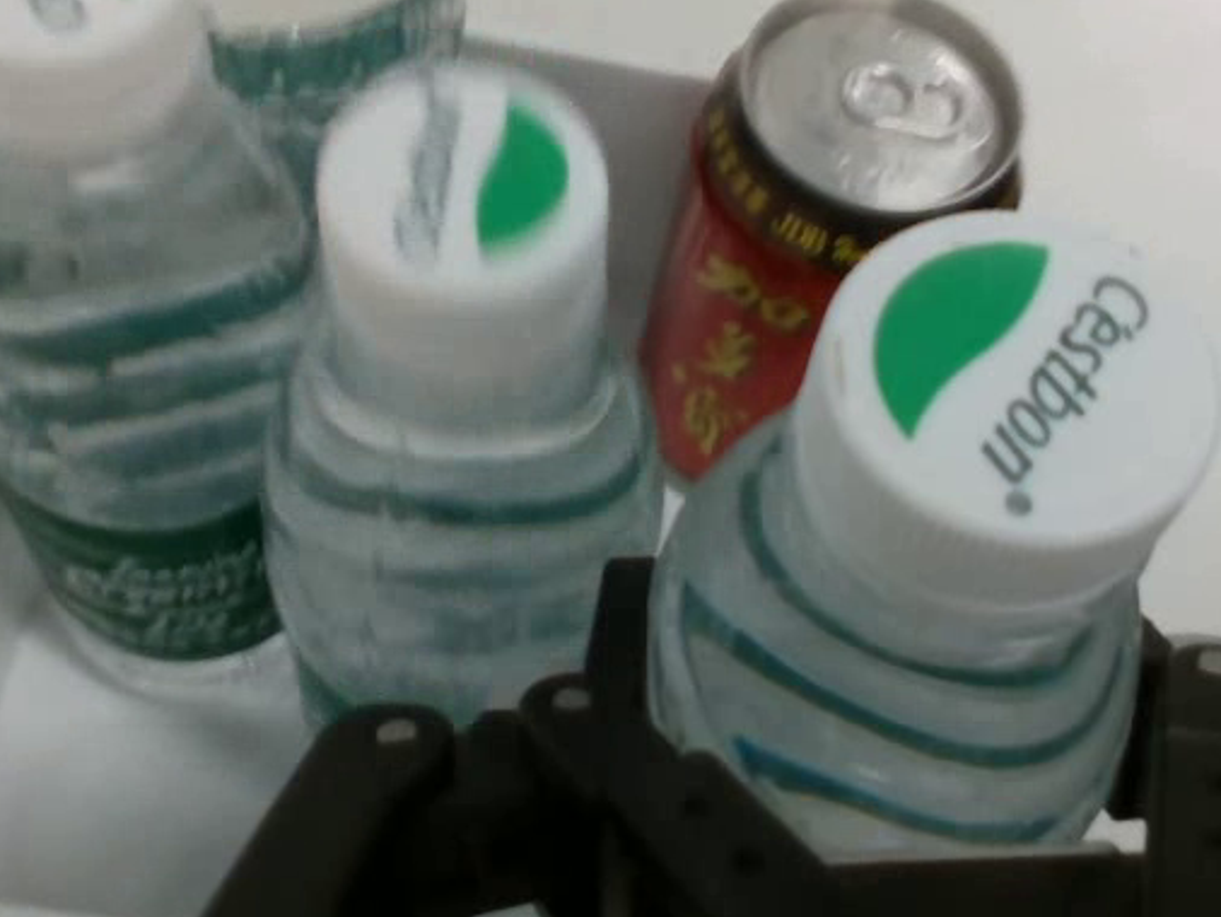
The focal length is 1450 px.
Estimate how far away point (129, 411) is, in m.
0.214
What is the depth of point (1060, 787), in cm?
14.6
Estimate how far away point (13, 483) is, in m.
0.233
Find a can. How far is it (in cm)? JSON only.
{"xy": [804, 235], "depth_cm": 26.4}
